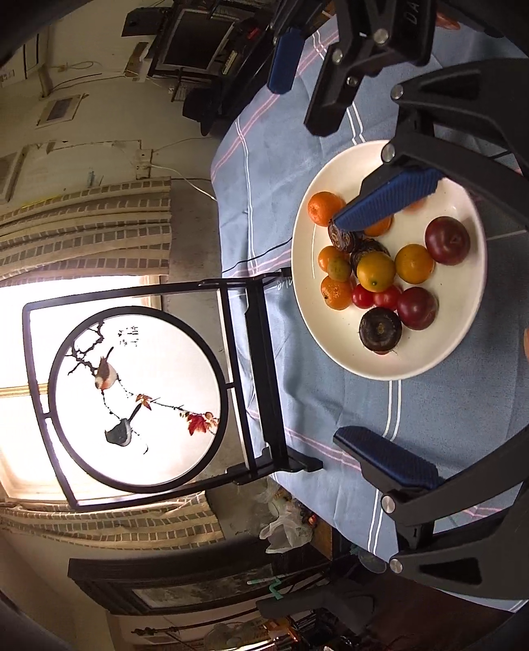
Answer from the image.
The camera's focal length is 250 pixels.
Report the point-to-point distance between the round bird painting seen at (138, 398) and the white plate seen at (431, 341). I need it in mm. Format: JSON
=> {"estimate_mm": 389}
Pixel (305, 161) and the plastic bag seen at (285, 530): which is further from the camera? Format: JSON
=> {"estimate": "plastic bag seen at (285, 530)"}
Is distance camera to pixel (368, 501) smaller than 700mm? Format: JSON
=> {"estimate": true}
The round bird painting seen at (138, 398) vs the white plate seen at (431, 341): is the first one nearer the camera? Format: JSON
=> {"estimate": false}
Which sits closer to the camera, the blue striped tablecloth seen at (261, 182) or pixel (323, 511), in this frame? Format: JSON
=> {"estimate": "pixel (323, 511)"}
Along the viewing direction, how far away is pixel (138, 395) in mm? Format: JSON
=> {"estimate_mm": 337}
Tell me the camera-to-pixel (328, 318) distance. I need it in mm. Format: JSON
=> {"estimate_mm": 319}
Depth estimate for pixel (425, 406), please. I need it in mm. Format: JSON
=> {"estimate_mm": 218}
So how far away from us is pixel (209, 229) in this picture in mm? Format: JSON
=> {"estimate_mm": 1096}
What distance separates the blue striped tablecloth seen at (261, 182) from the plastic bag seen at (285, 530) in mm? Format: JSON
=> {"estimate_mm": 1310}
